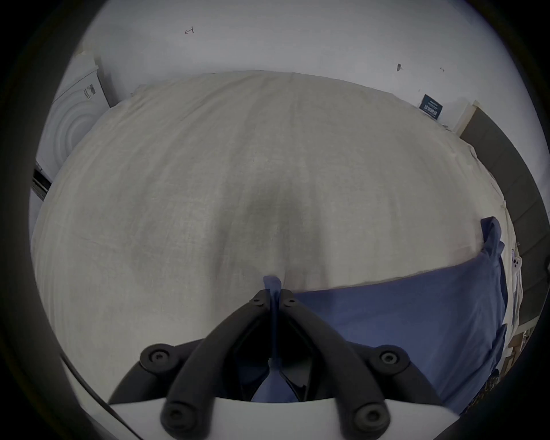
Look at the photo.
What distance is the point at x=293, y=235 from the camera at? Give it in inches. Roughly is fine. Approx. 5 in
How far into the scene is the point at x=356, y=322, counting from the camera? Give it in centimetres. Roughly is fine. Approx. 10 cm
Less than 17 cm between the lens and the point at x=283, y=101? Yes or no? No
